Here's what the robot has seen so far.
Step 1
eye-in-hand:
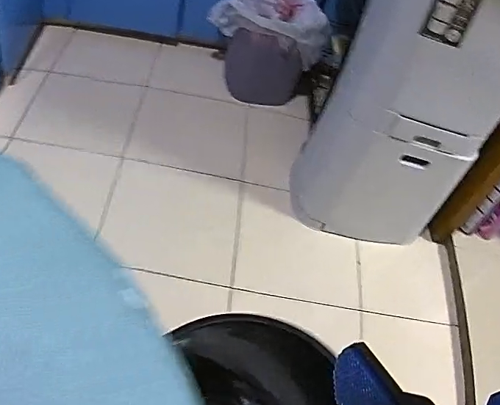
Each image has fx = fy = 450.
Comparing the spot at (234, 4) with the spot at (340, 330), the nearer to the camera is the spot at (340, 330).
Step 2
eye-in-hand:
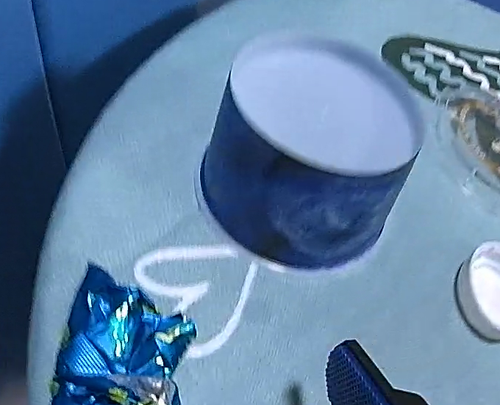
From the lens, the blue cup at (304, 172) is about 0.134 m away.
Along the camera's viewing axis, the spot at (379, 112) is 0.150 m out.
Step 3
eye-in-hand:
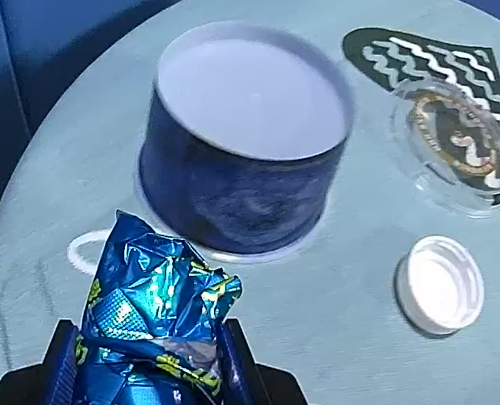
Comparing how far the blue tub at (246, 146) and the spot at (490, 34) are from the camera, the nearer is the blue tub at (246, 146).
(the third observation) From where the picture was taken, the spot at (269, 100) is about 0.151 m away.
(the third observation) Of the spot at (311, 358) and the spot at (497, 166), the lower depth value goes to the spot at (311, 358).
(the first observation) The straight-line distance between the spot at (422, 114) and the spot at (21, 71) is 1.114 m.
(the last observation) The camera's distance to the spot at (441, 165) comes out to 0.225 m.
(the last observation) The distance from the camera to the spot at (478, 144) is 0.243 m.
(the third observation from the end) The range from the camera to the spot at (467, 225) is 1.144 m.
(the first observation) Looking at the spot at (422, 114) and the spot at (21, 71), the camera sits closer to the spot at (422, 114).
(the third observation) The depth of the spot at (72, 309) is 0.145 m.
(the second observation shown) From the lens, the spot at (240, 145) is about 0.142 m away.
